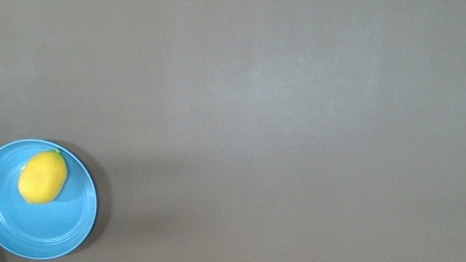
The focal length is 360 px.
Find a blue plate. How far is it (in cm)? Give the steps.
Position in the image: (33, 231)
Opposite edges: (36, 139), (36, 258)
Apparent size = 258 - 139 = 119 px
Actual size ~ 19.8 cm
Distance from the camera = focal length * actual size / apparent size = 360 * 19.8 / 119 = 59.9 cm
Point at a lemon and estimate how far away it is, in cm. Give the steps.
Position in the image: (42, 179)
Opposite edges: (27, 201), (59, 153)
Apparent size = sqrt((59 - 27)**2 + (201 - 153)**2) = 58 px
Actual size ~ 8.8 cm
Distance from the camera = focal length * actual size / apparent size = 360 * 8.8 / 58 = 54.6 cm
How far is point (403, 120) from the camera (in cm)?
56.9
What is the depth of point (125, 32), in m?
0.559
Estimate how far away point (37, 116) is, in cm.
58.2
